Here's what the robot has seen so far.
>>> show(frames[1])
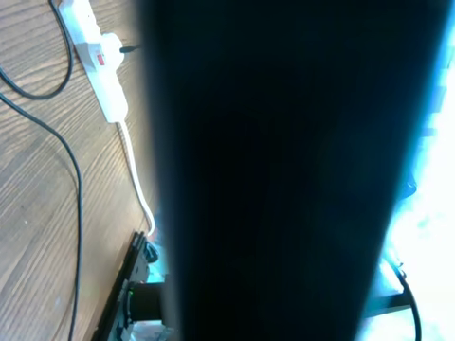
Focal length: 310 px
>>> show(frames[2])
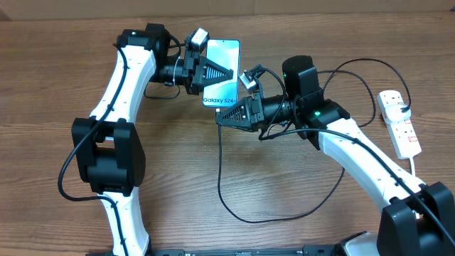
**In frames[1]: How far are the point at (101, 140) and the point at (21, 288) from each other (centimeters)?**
27.8 centimetres

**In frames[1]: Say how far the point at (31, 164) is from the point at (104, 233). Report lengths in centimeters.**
19.5 centimetres

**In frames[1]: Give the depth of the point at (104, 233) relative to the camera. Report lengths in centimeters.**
53.2 centimetres

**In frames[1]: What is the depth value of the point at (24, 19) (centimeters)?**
38.5 centimetres

